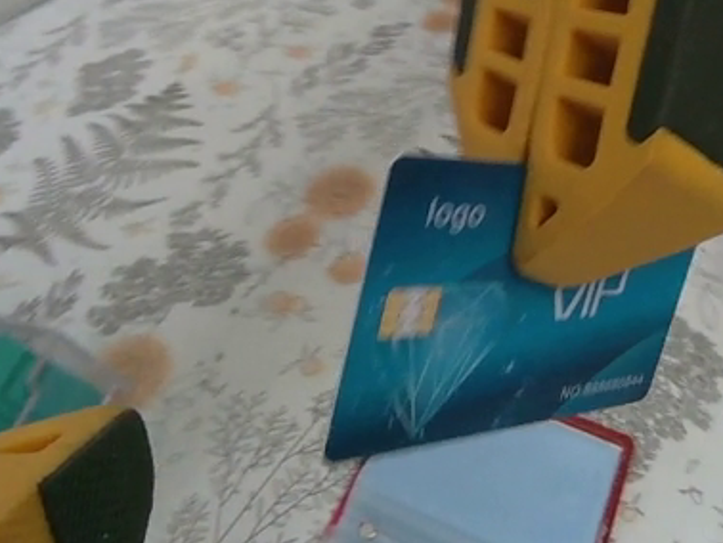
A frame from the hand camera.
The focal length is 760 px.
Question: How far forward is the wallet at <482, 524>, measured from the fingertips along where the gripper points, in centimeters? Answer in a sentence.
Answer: The fingertips would come level with the wallet at <482, 524> after a forward move of 13.7 centimeters.

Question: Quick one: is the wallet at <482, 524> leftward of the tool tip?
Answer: no

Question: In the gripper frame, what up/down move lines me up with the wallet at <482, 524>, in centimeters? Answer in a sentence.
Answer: The up/down move of the end effector in its own frame that lines it up with the wallet at <482, 524> is 18.5 centimeters down.

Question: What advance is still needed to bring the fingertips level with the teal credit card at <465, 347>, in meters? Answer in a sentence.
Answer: The remaining forward travel before the fingers are even with the teal credit card at <465, 347> is 0.036 meters.

